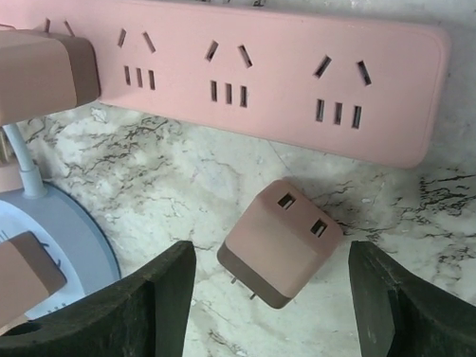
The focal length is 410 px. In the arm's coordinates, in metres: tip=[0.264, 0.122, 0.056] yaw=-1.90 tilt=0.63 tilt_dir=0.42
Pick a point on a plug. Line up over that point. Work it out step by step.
Plug: pixel (284, 238)
Spot straight below the gripper: (304, 217)
Offset right in the picture ≈ -0.005 m
Offset up in the picture ≈ -0.007 m
Picture right, in the arm's axes = (cos(yaw), sin(yaw)) = (cos(-1.90), sin(-1.90)) = (-0.323, -0.946)
Picture up, in the arm's axes = (-sin(yaw), cos(yaw)) = (0.946, -0.323)
Move = offset right × picture right + offset up × picture up = -0.005 × (-0.323, -0.946) + (-0.007) × (0.946, -0.323) = (-0.005, 0.007) m
New position = tip + move = (0.264, 0.122) + (-0.005, 0.007) = (0.259, 0.129) m
Distance to move = √((-0.005)² + 0.007²) = 0.009 m
Lined up to begin with (within 0.02 m)? 0.009 < 0.02, so yes
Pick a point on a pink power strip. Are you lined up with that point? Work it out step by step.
Pink power strip: pixel (320, 82)
Spot straight below the gripper: (304, 217)
Offset right in the picture ≈ 0.010 m
Offset up in the picture ≈ 0.057 m
Picture right, in the arm's axes = (cos(yaw), sin(yaw)) = (cos(-1.90), sin(-1.90)) = (-0.323, -0.946)
Picture up, in the arm's axes = (-sin(yaw), cos(yaw)) = (0.946, -0.323)
Move = offset right × picture right + offset up × picture up = 0.010 × (-0.323, -0.946) + 0.057 × (0.946, -0.323) = (0.051, -0.028) m
New position = tip + move = (0.264, 0.122) + (0.051, -0.028) = (0.315, 0.094) m
Distance to move = √(0.051² + (-0.028)²) = 0.058 m
Lined up (within 0.02 m)? 0.058 ≥ 0.02, so no
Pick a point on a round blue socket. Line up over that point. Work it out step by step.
Round blue socket: pixel (9, 214)
Spot straight below the gripper: (304, 217)
Offset right in the picture ≈ -0.194 m
Offset up in the picture ≈ -0.033 m
Picture right, in the arm's axes = (cos(yaw), sin(yaw)) = (cos(-1.90), sin(-1.90)) = (-0.323, -0.946)
Picture up, in the arm's axes = (-sin(yaw), cos(yaw)) = (0.946, -0.323)
Move = offset right × picture right + offset up × picture up = -0.194 × (-0.323, -0.946) + (-0.033) × (0.946, -0.323) = (0.031, 0.194) m
New position = tip + move = (0.264, 0.122) + (0.031, 0.194) = (0.295, 0.316) m
Distance to move = √(0.031² + 0.194²) = 0.196 m
Lined up to begin with (within 0.02 m)? 0.196 ≥ 0.02, so no
